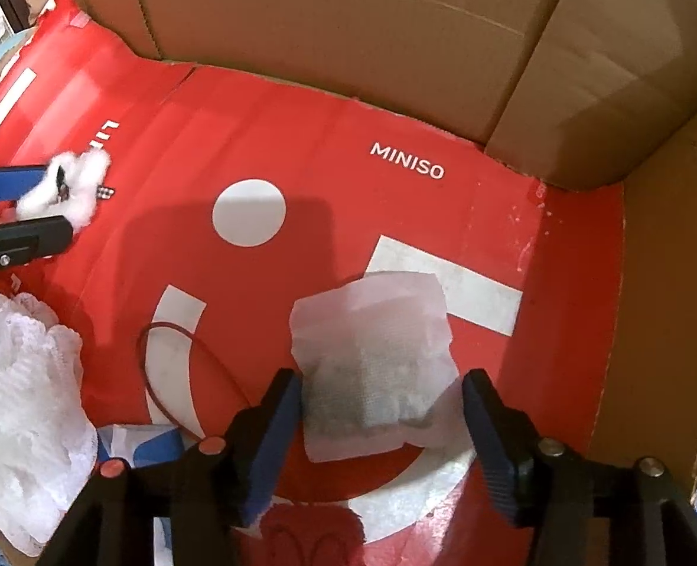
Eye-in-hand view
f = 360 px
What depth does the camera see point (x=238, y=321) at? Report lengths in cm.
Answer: Its depth is about 13.4 cm.
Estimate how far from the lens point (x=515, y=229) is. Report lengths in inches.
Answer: Depth: 5.9 in.
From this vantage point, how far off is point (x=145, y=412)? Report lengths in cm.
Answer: 12.0 cm, roughly.
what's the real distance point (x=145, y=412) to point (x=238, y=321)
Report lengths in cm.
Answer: The distance is about 5.4 cm.
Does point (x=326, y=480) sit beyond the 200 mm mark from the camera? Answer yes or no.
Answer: no
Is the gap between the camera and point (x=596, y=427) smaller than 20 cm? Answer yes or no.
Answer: yes
